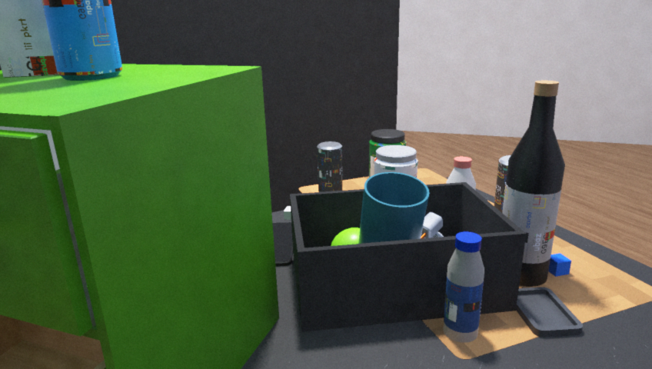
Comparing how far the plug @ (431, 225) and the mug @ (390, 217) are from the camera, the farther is the plug.
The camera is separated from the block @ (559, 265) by 734 mm.
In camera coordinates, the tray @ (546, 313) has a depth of 649 mm.
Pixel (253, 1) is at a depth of 1116 mm.
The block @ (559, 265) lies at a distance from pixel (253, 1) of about 862 mm.
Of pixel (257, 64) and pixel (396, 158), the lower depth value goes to pixel (396, 158).
